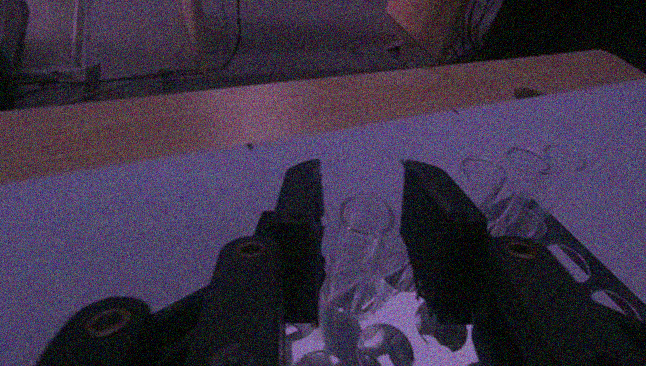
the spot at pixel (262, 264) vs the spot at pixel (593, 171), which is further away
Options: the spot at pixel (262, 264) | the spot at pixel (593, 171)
the spot at pixel (593, 171)
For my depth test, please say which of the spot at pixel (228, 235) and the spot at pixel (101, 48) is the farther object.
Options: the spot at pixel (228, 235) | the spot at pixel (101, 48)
the spot at pixel (101, 48)
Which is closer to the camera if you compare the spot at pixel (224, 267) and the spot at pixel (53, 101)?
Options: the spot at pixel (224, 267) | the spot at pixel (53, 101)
the spot at pixel (224, 267)
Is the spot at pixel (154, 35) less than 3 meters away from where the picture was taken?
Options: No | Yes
Yes
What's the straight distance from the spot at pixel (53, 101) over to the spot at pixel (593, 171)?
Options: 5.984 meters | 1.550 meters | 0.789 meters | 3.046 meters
1.550 meters
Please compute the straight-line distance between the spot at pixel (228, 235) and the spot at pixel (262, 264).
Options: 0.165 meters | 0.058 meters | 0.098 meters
0.165 meters
